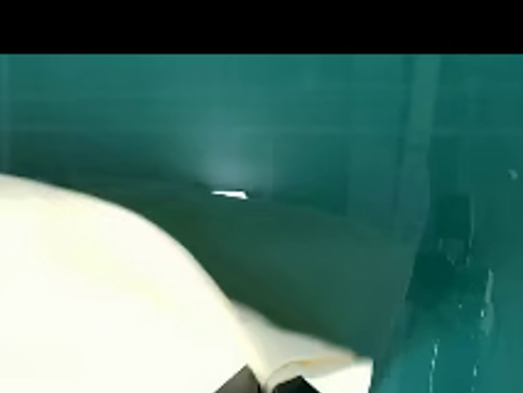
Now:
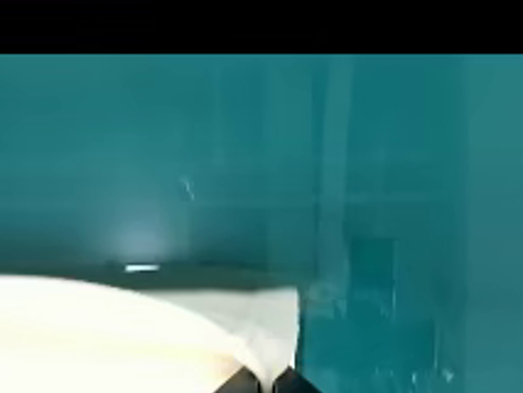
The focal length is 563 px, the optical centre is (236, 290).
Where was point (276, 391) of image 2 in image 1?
on the gripper
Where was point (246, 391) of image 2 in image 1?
on the gripper
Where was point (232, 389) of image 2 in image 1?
on the gripper
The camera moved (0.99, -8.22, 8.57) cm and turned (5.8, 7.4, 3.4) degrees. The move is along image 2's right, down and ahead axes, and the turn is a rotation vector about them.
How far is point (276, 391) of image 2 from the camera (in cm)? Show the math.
In image 1: it moves with the camera, so can't triangulate
Depth ≈ 14.0 cm
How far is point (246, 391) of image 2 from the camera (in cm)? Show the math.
In image 1: it moves with the camera, so can't triangulate
Depth ≈ 13.9 cm
